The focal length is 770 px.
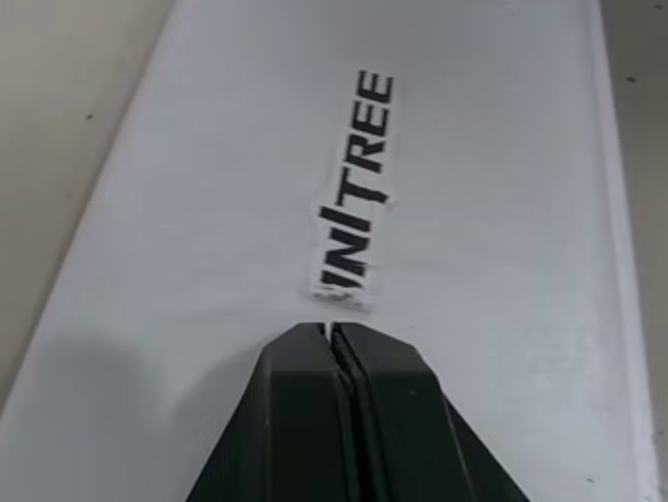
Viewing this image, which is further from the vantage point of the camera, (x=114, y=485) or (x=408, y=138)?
(x=408, y=138)

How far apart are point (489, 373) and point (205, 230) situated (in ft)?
0.147

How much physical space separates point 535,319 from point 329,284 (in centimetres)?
2.8

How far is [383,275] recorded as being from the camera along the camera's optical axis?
0.350 ft

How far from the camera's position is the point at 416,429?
0.223 ft

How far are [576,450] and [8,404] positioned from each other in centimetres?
7.3

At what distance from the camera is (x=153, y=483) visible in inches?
3.49

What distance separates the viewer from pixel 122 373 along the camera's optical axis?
0.327ft

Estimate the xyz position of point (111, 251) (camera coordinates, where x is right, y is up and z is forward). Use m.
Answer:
(-0.033, 0.000, 0.113)

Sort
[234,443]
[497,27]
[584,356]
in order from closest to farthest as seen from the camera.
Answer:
[234,443] → [584,356] → [497,27]

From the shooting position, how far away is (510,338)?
10.2cm

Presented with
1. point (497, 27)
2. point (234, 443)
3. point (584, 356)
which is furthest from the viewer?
point (497, 27)

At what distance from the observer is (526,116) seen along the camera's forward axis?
0.126 m

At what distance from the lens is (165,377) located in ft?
0.321

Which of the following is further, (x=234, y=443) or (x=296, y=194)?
(x=296, y=194)

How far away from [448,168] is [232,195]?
0.108 ft

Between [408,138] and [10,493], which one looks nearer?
[10,493]

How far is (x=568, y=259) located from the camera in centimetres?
11.1

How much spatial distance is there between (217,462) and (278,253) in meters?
0.043

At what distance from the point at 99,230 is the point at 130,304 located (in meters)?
0.016

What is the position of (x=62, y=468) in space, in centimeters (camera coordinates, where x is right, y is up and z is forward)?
(-3.4, -2.7, 9.2)

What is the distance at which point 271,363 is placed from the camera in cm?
7.7

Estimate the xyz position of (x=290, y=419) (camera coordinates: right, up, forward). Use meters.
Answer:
(-0.004, -0.015, 0.068)
